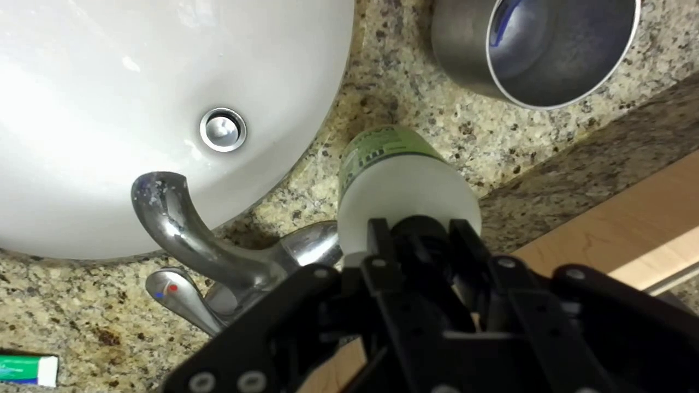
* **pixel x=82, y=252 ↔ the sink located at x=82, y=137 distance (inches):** 4
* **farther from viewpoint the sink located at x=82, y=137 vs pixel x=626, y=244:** sink located at x=82, y=137
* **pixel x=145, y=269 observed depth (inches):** 14
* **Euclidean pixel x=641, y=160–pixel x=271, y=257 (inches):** 11
